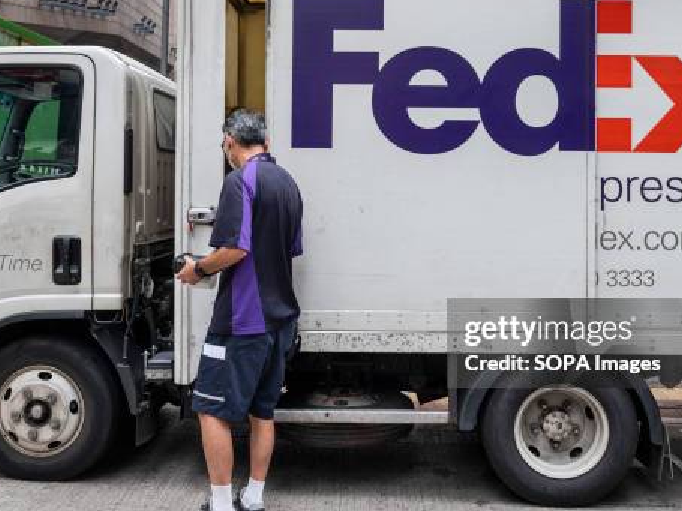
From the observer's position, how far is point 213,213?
445 cm

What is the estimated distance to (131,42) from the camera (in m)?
23.6

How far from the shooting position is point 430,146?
4406 millimetres

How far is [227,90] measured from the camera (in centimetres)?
456

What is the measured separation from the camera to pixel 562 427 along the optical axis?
181 inches

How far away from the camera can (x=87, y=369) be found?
15.6 ft

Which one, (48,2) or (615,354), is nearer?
(615,354)

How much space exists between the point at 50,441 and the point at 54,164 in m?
1.53

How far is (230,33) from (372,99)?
0.88 m

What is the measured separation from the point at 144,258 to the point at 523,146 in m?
2.20

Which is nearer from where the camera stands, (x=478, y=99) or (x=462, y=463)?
(x=478, y=99)

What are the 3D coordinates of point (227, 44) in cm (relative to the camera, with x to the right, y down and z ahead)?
(-60, -111, 452)

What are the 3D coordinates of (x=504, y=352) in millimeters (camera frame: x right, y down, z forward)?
(849, 506, 4448)

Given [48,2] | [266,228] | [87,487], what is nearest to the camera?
[266,228]

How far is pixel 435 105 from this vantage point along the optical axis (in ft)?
14.5

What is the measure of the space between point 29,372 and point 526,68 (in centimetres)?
316

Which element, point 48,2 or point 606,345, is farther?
point 48,2

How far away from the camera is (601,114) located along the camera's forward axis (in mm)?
4365

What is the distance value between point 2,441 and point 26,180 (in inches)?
57.5

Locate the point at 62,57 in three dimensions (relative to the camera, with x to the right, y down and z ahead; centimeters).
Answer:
(-153, -108, 473)

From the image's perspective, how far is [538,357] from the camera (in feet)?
14.6

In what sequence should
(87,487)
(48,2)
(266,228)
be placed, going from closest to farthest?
(266,228) < (87,487) < (48,2)

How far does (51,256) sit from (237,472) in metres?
1.69
